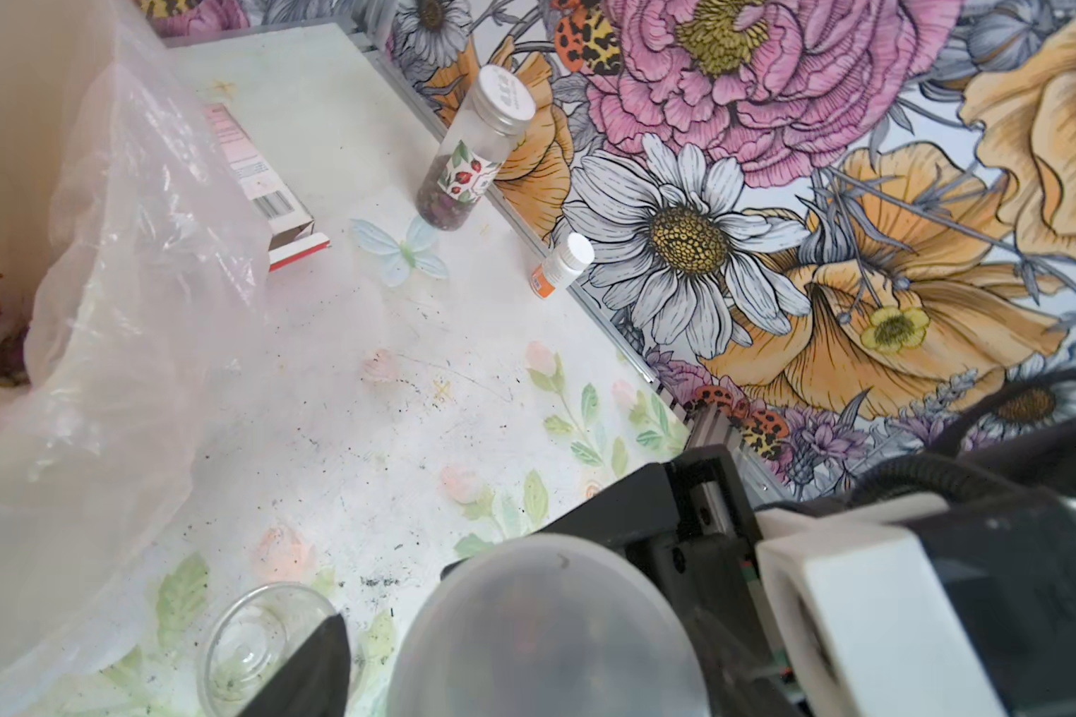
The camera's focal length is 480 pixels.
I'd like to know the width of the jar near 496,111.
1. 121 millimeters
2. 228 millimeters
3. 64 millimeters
3. 64 millimeters
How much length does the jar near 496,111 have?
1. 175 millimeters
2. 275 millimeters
1. 175 millimeters
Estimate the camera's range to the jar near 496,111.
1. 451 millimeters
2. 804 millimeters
1. 451 millimeters
